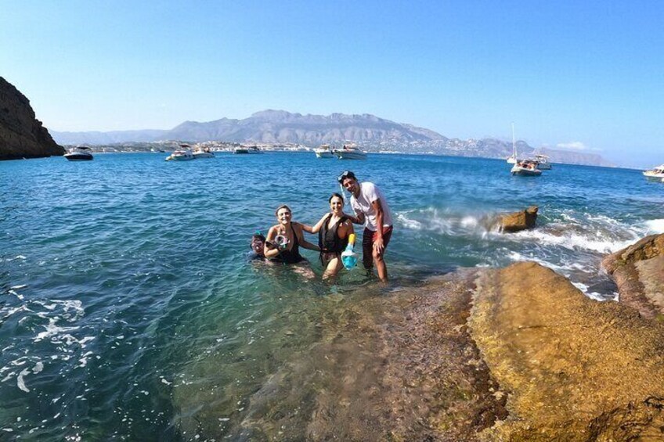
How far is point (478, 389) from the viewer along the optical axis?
3.97 m

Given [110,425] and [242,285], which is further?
[242,285]

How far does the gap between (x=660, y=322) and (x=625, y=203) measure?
2981cm

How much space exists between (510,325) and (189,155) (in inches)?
3284

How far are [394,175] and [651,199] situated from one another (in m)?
25.2

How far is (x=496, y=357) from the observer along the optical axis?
4.39 metres

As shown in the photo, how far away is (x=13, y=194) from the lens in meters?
22.7

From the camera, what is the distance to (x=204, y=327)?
6152mm

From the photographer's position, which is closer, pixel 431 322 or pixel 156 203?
pixel 431 322

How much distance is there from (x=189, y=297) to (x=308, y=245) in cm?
308

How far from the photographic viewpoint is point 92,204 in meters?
18.8

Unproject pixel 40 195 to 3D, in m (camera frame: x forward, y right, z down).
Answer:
(22.48, -18.88, -1.67)

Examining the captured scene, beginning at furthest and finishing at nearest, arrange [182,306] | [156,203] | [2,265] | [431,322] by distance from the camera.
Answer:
[156,203]
[2,265]
[182,306]
[431,322]

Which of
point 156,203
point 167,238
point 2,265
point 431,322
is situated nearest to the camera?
point 431,322

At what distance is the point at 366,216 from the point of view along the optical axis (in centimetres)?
790

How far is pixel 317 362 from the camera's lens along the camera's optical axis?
493 centimetres

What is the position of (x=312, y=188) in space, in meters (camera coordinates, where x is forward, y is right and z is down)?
(28.03, -1.55, -2.59)

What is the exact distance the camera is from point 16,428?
3857 millimetres

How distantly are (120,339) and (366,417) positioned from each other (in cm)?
427

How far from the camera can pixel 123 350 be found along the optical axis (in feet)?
17.7

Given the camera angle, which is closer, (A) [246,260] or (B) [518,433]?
(B) [518,433]

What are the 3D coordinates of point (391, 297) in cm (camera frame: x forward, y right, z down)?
(712, 123, 157)

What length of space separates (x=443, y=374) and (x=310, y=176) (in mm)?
36960
